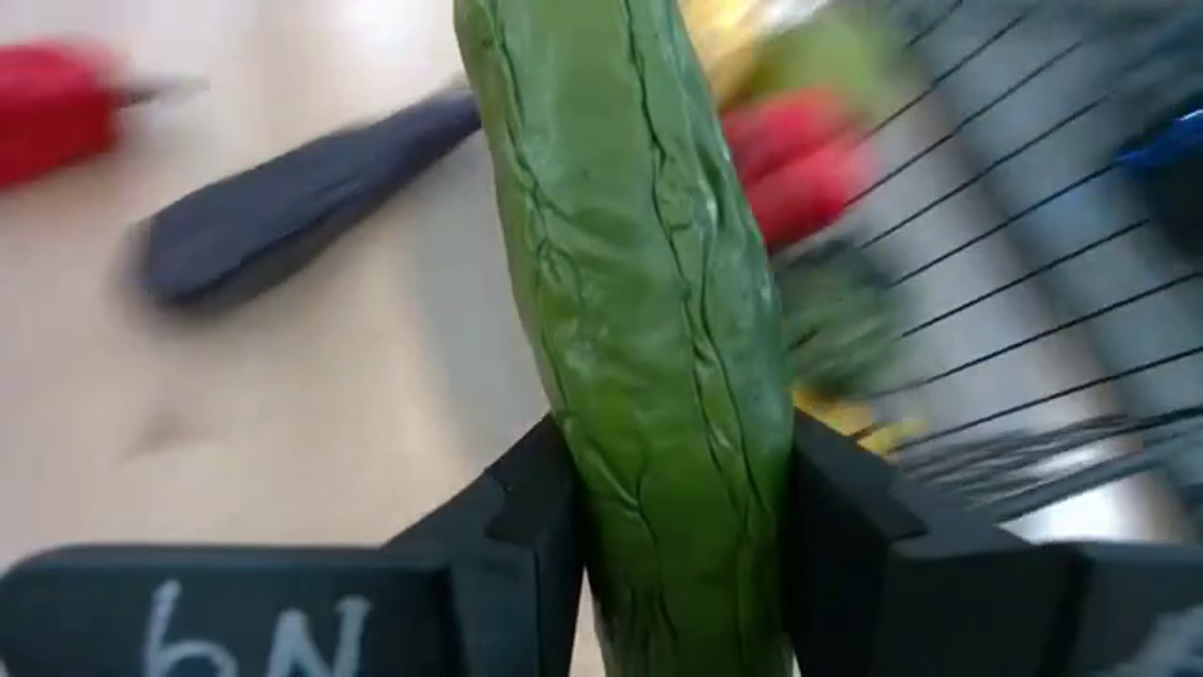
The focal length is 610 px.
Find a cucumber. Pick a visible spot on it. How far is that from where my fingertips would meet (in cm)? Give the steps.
Where the fingertips would meet: at (658, 444), depth ≈ 10.9 cm
Cucumber: at (645, 290), depth ≈ 7.3 cm
Ahead = object depth - fingertip depth = 7.3 - 10.9 = -3.6 cm
Right of the fingertips ≈ -0.5 cm
Down from the fingertips ≈ -2.4 cm
Total distance = sqrt(ahead^2 + right^2 + down^2) = sqrt((-3.6)^2 + (-0.5)^2 + (-2.4)^2) = 4.4 cm
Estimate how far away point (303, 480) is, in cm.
20.8
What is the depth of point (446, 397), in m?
0.24
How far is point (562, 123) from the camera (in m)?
0.07
